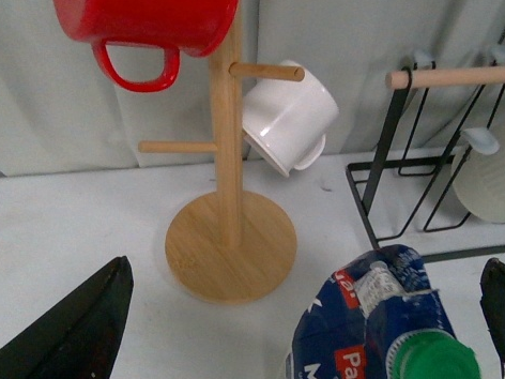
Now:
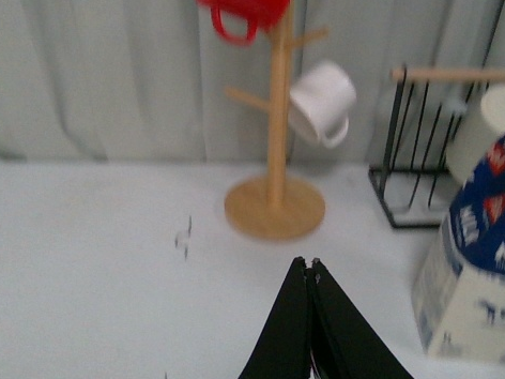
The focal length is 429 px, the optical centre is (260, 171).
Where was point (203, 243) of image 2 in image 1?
[142, 317]
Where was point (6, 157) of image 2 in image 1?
out of view
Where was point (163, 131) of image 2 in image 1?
[71, 143]
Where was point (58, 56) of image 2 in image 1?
out of view
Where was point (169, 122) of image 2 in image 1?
[77, 133]
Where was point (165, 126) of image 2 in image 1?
[73, 138]
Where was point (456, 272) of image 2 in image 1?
out of view
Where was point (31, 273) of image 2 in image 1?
out of view
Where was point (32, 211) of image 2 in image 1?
out of view
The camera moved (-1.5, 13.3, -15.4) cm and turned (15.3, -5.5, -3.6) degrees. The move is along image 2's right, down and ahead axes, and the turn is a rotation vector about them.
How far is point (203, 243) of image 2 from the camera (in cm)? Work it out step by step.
In image 1: (142, 317)
Lens distortion: small
Corrected for the turn = (142, 317) rotated by (-15.3, 5.5, 3.6) degrees = (159, 448)
Parallax in y = 448 − 243 = 205 px
Pixels from centre = 448 − 171 = 277 px
Depth = (focal length × move down − pixels from centre × move ahead) / parallax = (429 × 13.3 − 277 × (-15.4)) / 205 = (5705.7 − (-4265.8)) / 205 = 9971.5 / 205 = 48.6 cm
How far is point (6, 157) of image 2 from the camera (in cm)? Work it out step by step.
In image 1: out of view, so can't triangulate
Estimated depth ≈ 62.2 cm
